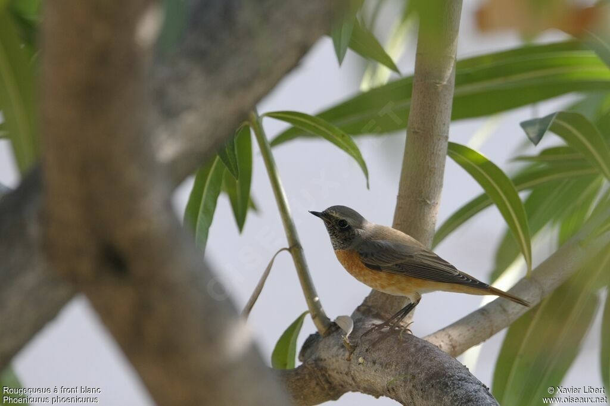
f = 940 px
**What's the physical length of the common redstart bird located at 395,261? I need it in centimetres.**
Approximately 14.7 centimetres.

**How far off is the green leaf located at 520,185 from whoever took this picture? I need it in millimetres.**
605 millimetres, roughly.

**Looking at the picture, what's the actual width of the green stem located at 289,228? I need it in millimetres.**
Probably around 6 millimetres.

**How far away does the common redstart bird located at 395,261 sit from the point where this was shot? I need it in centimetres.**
Roughly 57.4 centimetres.

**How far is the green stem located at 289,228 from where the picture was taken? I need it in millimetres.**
498 millimetres from the camera.

